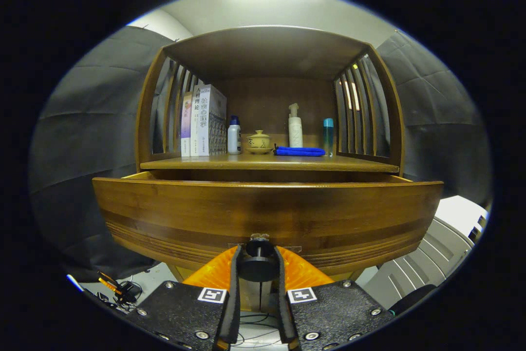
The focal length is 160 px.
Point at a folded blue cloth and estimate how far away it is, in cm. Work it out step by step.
Pixel: (299, 152)
Opposite edges: (275, 150), (325, 152)
Span in pixels = sqrt((325 - 275)**2 + (152 - 150)**2) = 50 px
True span ~ 13.6 cm
Depth = focal length * true span / span in pixels = 160 * 13.6 / 50 = 43.5 cm
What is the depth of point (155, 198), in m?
0.15
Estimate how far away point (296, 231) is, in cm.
14.7
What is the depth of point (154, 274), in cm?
72.4
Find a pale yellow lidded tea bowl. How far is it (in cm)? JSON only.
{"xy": [259, 142], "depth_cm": 45.9}
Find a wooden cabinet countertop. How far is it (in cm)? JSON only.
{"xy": [214, 163], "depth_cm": 26.2}
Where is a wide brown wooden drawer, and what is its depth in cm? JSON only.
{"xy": [268, 209], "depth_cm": 14.4}
